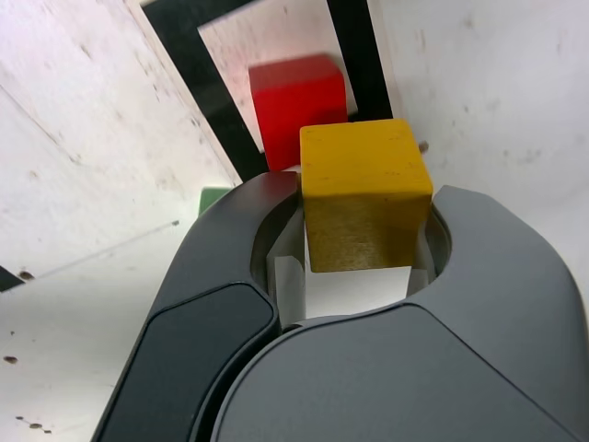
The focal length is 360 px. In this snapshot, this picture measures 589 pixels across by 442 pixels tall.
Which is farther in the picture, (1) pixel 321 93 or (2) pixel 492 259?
(1) pixel 321 93

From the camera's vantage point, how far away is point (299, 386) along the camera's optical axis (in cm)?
5.5

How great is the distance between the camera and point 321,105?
0.158m

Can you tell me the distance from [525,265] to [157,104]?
177 mm

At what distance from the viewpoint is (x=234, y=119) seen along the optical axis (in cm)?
19.6

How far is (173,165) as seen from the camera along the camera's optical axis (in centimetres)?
20.7

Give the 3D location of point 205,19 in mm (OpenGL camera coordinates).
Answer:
(-40, 93, -165)

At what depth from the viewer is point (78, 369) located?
31.3cm

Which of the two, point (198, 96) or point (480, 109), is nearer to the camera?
point (198, 96)

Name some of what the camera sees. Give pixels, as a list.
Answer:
- yellow cube (365, 191)

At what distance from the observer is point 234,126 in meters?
0.198

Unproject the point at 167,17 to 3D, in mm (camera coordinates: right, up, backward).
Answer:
(-56, 93, -163)

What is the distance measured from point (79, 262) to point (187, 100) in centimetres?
13.9

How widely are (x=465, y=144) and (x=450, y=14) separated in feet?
0.256

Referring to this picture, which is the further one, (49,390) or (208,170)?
(49,390)

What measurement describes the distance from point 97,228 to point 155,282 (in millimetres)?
58

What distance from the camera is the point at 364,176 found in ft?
0.350

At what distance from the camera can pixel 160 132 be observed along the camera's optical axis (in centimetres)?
19.5
